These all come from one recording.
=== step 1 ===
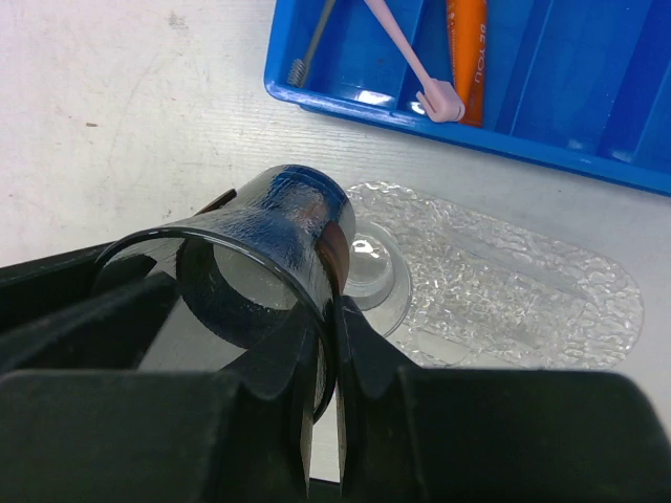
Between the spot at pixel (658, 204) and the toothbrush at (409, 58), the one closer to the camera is the toothbrush at (409, 58).
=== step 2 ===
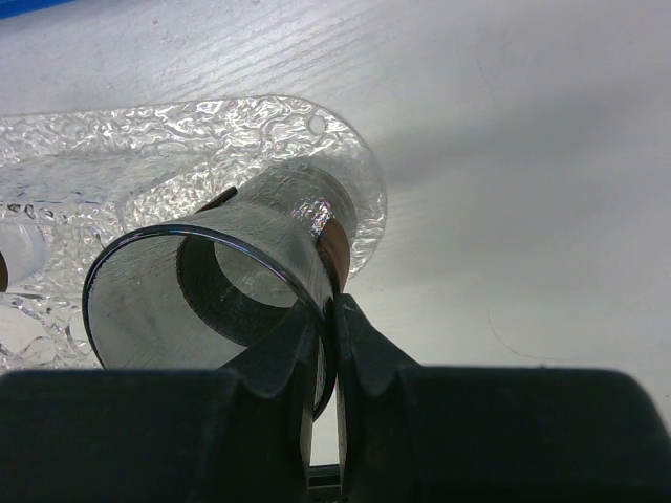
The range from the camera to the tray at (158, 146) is 230 millimeters.
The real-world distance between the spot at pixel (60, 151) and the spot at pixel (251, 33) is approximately 137 millimeters.
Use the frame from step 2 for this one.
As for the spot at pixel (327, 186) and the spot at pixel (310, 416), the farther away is the spot at pixel (327, 186).
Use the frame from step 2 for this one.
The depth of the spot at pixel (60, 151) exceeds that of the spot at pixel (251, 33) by 42 millimeters.
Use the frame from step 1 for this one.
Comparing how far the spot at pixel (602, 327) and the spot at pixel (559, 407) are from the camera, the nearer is the spot at pixel (559, 407).
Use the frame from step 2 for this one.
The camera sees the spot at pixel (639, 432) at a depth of 30 millimeters.
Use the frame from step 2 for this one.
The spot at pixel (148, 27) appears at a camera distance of 204 millimeters.
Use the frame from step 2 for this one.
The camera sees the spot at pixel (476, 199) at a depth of 215 millimeters.
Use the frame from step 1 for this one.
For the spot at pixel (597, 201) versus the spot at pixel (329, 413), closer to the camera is the spot at pixel (597, 201).
